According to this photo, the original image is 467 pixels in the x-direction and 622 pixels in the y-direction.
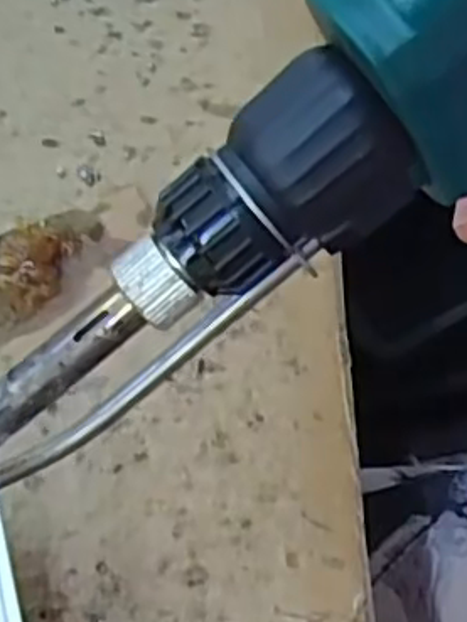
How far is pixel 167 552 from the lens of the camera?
20.1 centimetres

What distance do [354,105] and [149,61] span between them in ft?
0.50

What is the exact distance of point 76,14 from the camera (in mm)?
287

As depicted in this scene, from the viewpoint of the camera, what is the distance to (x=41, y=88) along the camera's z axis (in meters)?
0.27

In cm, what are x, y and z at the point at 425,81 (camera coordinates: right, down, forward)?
(2.5, -3.0, 12.9)

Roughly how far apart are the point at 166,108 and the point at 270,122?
0.13 metres

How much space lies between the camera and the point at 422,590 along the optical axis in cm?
36.7

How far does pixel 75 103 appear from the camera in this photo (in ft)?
0.88

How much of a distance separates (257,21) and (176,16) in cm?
2.3

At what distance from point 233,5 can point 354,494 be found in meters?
0.15

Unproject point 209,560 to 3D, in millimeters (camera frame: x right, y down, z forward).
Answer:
(-5, 51, 199)

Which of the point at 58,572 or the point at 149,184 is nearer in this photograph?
the point at 58,572

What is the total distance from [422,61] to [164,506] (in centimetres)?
11.5

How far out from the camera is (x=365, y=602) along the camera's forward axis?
0.19 metres

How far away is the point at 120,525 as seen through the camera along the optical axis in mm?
205

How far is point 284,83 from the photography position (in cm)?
14.3

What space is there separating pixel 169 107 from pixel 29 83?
39 millimetres

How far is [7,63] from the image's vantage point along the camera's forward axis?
0.913 ft

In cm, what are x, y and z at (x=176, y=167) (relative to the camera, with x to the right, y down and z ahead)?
(-1.4, -3.6, 25.6)
